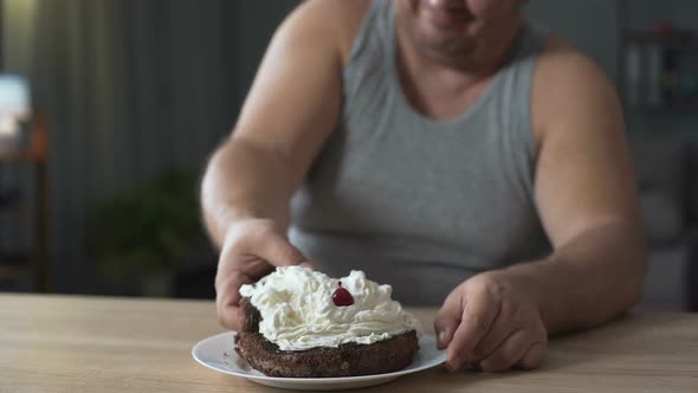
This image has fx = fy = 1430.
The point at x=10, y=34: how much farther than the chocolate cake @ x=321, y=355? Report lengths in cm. 330cm.
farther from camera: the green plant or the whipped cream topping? The green plant.
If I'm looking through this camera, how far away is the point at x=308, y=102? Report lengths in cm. 193cm.
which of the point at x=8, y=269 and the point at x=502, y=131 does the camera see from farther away The point at x=8, y=269.
